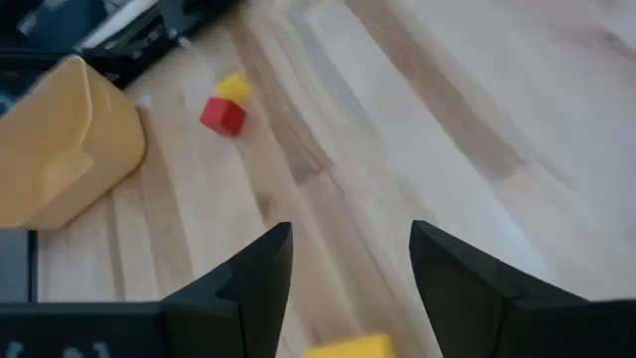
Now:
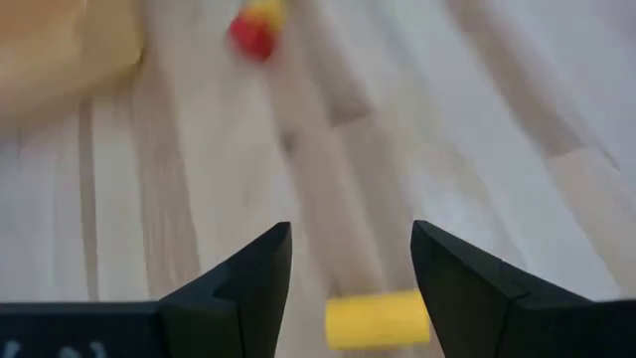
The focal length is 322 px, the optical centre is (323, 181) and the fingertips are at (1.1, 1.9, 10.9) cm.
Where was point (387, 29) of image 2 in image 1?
[335, 82]
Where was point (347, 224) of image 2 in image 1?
[319, 273]
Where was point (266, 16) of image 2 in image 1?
[232, 91]
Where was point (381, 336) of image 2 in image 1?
out of view
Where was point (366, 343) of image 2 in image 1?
out of view
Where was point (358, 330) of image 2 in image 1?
out of view
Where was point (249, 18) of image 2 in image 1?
[219, 95]
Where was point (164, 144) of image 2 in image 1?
[168, 218]
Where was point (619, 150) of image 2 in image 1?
[561, 162]
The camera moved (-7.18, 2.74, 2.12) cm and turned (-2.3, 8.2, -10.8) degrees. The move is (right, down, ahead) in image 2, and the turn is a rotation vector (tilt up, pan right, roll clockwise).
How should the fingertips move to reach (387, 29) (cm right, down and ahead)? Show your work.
Same point in image 1: (335, 82)
Lens distortion: small
Corrected for the turn = (335, 82) rotated by (2.3, -8.2, 10.8) degrees = (309, 67)
Shift in x = 309 − 387 = -78 px
Pixels from centre = 309 − 323 = -14 px
Depth = (focal length × move right − pixels from centre × move ahead) / shift = (322 × (-7.18) − (-14) × 2.12) / (-78) = (-2311.96 − (-29.68)) / (-78) = -2282.28 / (-78) = 29.3 cm
Right of the camera = (x − centre x) × depth / focal length = (387 − 323) × 29.3 / 322 = 5.8 cm
Down from the camera = (y − centre y) × depth / focal length = (29 − 181) × 29.3 / 322 = -13.8 cm
Offset = (right, down, depth) − fingertips = (5.8, -13.8, 29.3) − (1.1, 1.9, 10.9) = (4.7, -15.7, 18.4) cm
Would closing now pinch that exact spot? no
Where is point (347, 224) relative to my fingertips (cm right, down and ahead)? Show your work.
Same point in image 1: (319, 273)
Lens distortion: small
Corrected for the turn = (319, 273) rotated by (2.3, -8.2, 10.8) degrees = (257, 254)
Shift in x = 257 − 347 = -90 px
Pixels from centre = 257 − 323 = -66 px
Depth = (focal length × move right − pixels from centre × move ahead) / shift = (322 × (-7.18) − (-66) × 2.12) / (-90) = (-2311.96 − (-139.92)) / (-90) = -2172.04 / (-90) = 24.1 cm
Right of the camera = (x − centre x) × depth / focal length = (347 − 323) × 24.1 / 322 = 1.8 cm
Down from the camera = (y − centre y) × depth / focal length = (224 − 181) × 24.1 / 322 = 3.2 cm
Offset = (right, down, depth) − fingertips = (1.8, 3.2, 24.1) − (1.1, 1.9, 10.9) = (0.7, 1.3, 13.2) cm
Would closing now pinch that exact spot? no
